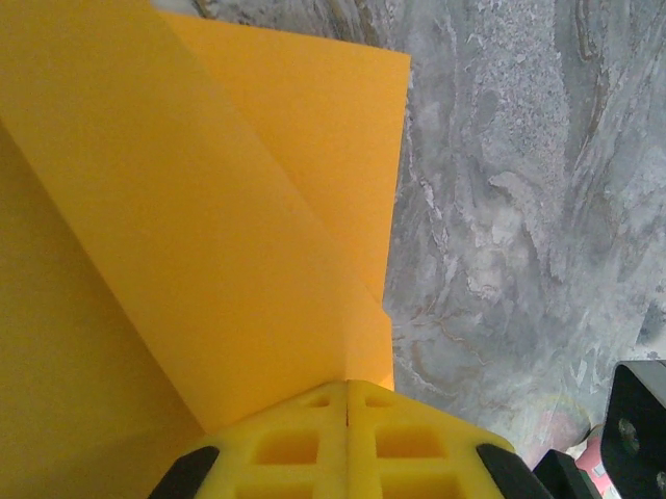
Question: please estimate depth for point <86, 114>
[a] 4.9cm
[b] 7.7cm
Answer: [a] 4.9cm

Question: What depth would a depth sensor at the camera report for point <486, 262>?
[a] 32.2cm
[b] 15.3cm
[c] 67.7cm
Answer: [b] 15.3cm

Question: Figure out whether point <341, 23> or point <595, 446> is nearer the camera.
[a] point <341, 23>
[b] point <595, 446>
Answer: [a] point <341, 23>

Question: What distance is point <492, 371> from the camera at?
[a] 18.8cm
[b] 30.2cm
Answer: [a] 18.8cm

